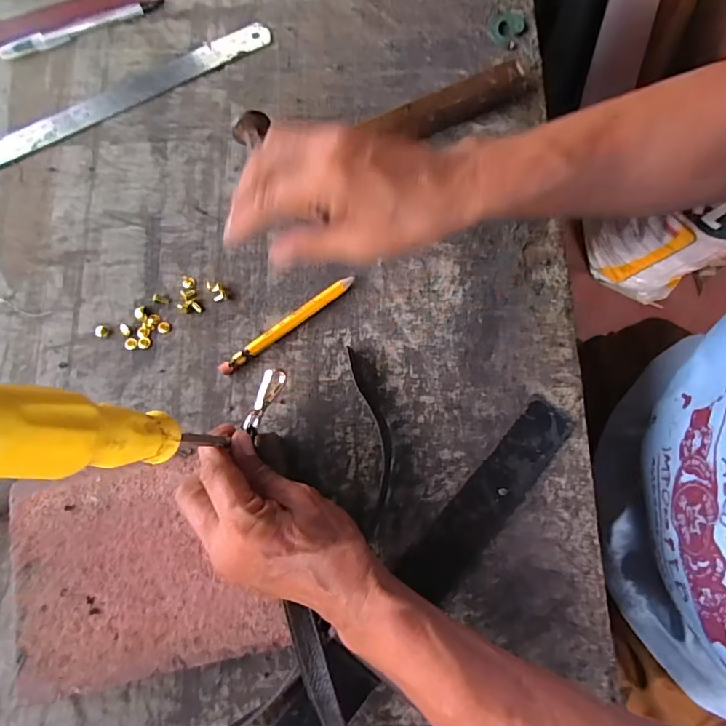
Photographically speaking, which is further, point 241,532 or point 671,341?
point 671,341

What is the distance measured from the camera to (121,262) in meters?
0.41

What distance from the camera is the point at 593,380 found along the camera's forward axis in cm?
50.4

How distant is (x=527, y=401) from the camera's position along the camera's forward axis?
0.35 metres

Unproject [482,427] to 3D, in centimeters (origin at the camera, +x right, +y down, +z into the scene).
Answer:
(8.9, 4.9, 35.1)

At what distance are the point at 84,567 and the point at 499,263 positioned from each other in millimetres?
370

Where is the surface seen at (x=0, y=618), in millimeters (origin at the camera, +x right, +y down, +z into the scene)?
(-247, 176, 335)

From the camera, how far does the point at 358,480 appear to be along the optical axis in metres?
0.35

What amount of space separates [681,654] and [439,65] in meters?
0.56

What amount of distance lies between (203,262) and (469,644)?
33.6 centimetres

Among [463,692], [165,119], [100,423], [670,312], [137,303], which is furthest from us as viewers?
[670,312]

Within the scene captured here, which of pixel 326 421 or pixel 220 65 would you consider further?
pixel 220 65

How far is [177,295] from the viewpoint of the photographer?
1.305 ft

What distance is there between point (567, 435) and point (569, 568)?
93mm

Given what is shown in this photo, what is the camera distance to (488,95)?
0.42 m

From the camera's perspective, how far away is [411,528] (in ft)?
1.09

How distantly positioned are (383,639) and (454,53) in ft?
1.56

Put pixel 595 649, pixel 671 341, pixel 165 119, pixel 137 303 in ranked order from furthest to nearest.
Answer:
pixel 671 341
pixel 165 119
pixel 137 303
pixel 595 649

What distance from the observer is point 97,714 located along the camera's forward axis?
311 mm

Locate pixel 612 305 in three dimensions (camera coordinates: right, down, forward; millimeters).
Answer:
(723, -163, 1380)

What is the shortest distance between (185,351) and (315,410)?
0.11m

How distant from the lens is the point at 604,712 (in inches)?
9.58

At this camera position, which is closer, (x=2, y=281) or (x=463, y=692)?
(x=463, y=692)
